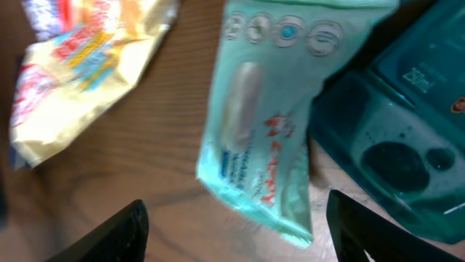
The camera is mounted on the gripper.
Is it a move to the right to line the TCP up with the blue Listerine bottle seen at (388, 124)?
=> yes
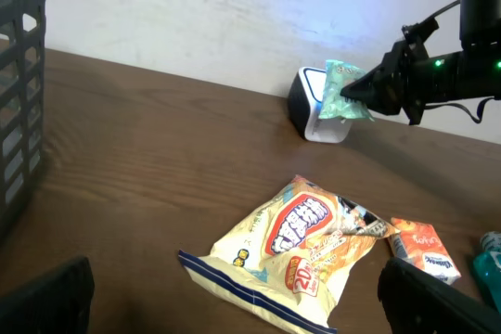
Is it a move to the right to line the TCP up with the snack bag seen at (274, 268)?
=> yes
